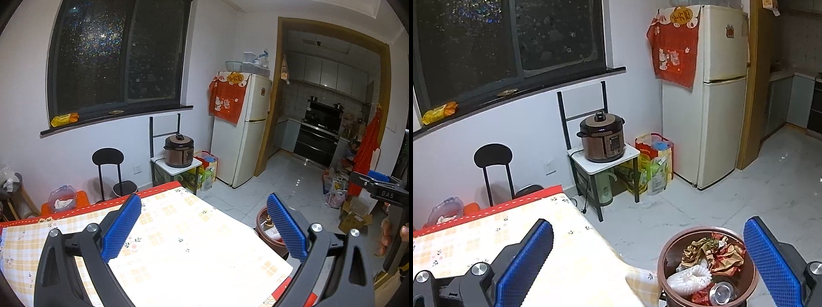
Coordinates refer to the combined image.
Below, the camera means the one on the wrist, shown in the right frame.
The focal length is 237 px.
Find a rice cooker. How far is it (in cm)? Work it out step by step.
Position in the image: (602, 138)
Edges: (600, 111), (601, 162)
Size in pixels = √((601 − 600)² + (162 − 111)²) = 51 px
True size ≈ 31.2 cm
Distance from the camera = focal length × true size / size in pixels = 237 × 31.2 / 51 = 145.0 cm
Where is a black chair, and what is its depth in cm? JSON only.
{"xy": [494, 155], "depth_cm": 102.1}
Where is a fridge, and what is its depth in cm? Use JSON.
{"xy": [721, 88], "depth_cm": 149.5}
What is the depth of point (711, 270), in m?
0.528
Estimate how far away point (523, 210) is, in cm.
65.7
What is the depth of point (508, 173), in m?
1.060
